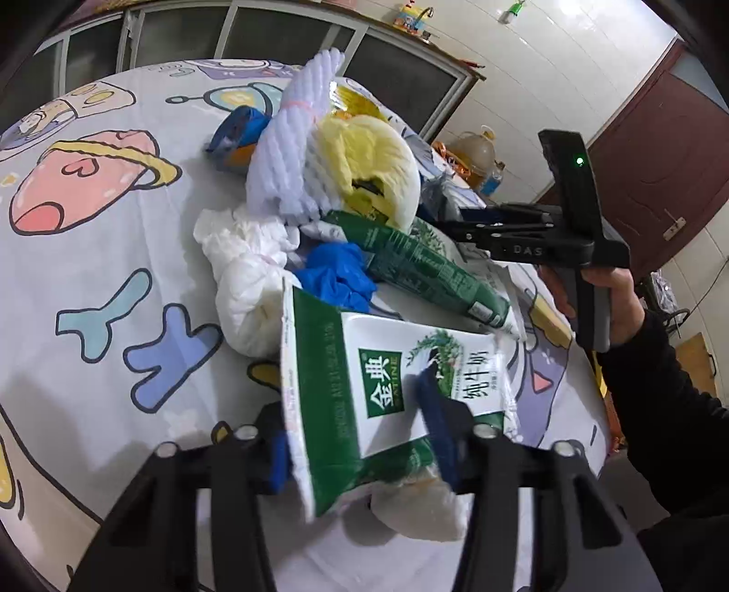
less depth (the spot at pixel (560, 184) vs the spot at pixel (181, 443))	the spot at pixel (181, 443)
flattened green-and-white milk carton position in the image	(378, 387)
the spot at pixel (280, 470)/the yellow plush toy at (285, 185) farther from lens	yellow plush toy not found
